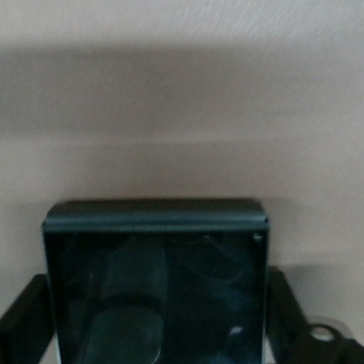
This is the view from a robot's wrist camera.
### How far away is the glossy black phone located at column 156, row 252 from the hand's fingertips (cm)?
roughly 4.6 cm

